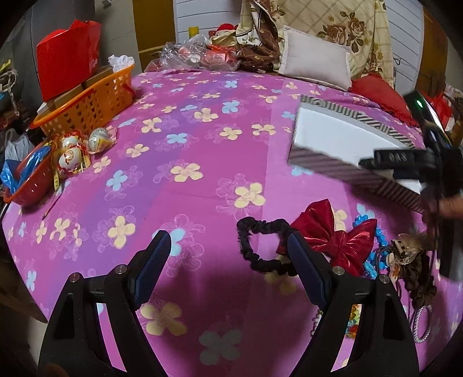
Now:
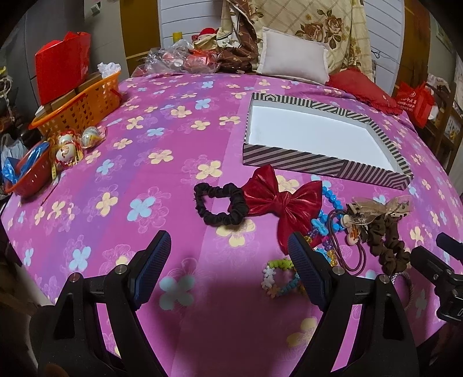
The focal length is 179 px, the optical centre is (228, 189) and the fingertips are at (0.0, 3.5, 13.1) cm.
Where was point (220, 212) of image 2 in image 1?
[273, 259]
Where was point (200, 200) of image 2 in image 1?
[246, 241]
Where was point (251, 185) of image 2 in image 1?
[304, 221]
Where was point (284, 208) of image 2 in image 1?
[339, 250]
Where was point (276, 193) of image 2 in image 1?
[332, 233]
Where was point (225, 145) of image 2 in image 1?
[265, 163]
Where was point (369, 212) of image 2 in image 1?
[412, 251]
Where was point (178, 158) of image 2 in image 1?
[209, 177]
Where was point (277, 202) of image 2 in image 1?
[333, 244]
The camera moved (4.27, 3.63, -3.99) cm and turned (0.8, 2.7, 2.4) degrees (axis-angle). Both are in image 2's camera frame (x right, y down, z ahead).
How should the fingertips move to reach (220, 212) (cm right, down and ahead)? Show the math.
In image 1: (273, 259)
Lens distortion: small
Corrected for the turn = (273, 259) rotated by (-0.8, -2.7, -2.4) degrees = (267, 259)
Disparity in x = 267 - 220 = 47 px
Pixels from centre = 267 - 228 = 39 px
Depth = (focal length · move right - pixels from centre · move ahead) / disparity = (179 · 4.27 - 39 · (-3.99)) / 47 = (764.33 - (-155.61)) / 47 = 919.94 / 47 = 19.6 cm
Right of the camera = (x - centre x) · depth / focal length = (220 - 228) · 19.6 / 179 = -0.9 cm
Down from the camera = (y - centre y) · depth / focal length = (212 - 189) · 19.6 / 179 = 2.5 cm
From the fingertips = (right, down, depth) - fingertips = (-0.9, 2.5, 19.6) - (0.0, 3.5, 13.1) = (-0.9, -1.0, 6.5) cm
Would closing now pinch that exact spot? no
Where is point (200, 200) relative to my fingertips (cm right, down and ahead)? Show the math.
In image 1: (246, 241)
Lens distortion: small
Corrected for the turn = (246, 241) rotated by (-0.8, -2.7, -2.4) degrees = (240, 243)
Disparity in y = 243 - 200 = 43 px
Pixels from centre = 243 - 189 = 54 px
Depth = (focal length · move down - pixels from centre · move ahead) / disparity = (179 · 3.63 - 54 · (-3.99)) / 43 = (649.77 - (-215.46)) / 43 = 865.23 / 43 = 20.1 cm
Right of the camera ≈ -3.3 cm
Down from the camera ≈ 1.2 cm
From the fingertips = (right, down, depth) - fingertips = (-3.3, 1.2, 20.1) - (0.0, 3.5, 13.1) = (-3.3, -2.3, 7.0) cm
Would closing now pinch that exact spot? no
